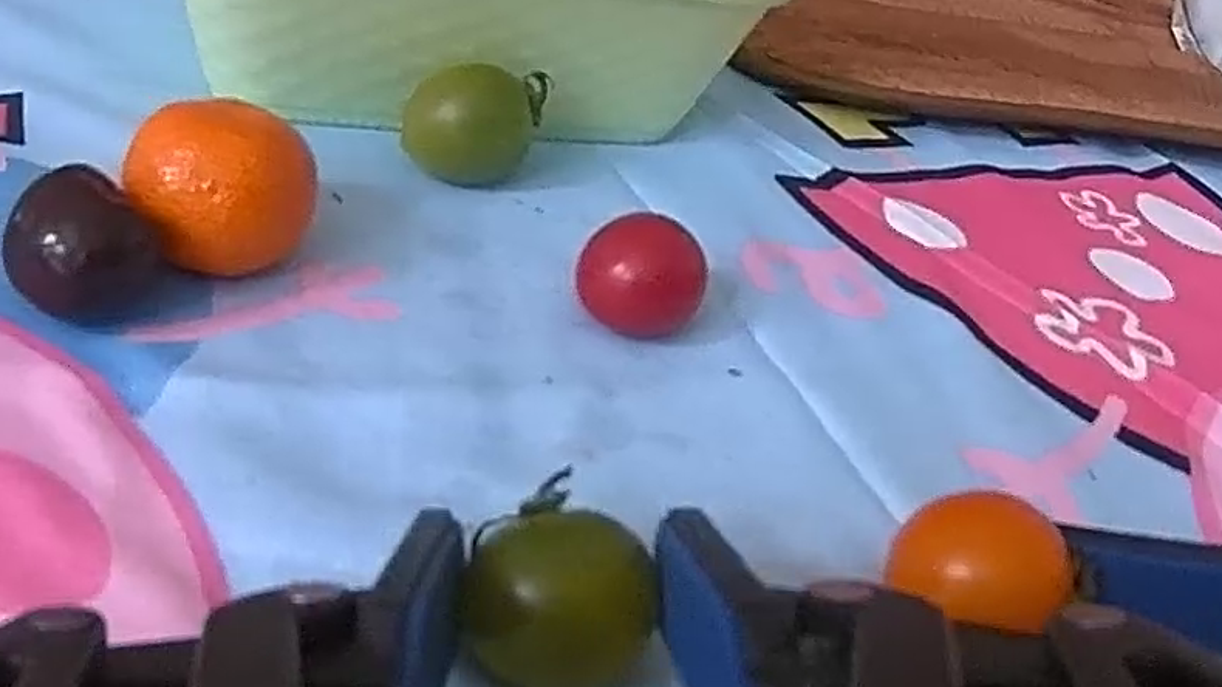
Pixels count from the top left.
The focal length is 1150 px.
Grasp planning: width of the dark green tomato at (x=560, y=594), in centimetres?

2.6cm.

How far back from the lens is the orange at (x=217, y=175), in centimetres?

20.3cm.

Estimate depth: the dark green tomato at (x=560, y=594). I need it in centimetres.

14.3cm.

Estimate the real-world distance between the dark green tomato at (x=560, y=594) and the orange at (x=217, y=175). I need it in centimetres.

10.5cm.

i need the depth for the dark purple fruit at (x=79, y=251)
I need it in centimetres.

18.3cm.

